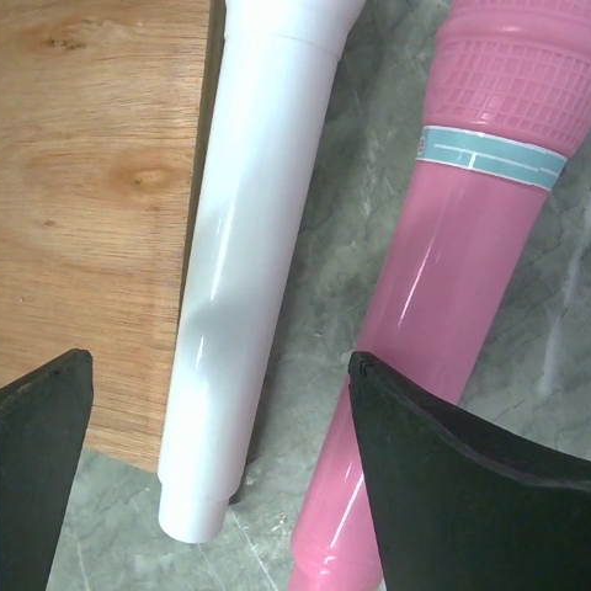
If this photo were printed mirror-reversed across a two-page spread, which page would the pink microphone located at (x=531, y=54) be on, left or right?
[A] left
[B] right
A
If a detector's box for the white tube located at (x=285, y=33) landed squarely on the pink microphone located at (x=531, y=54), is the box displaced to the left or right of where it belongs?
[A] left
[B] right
B
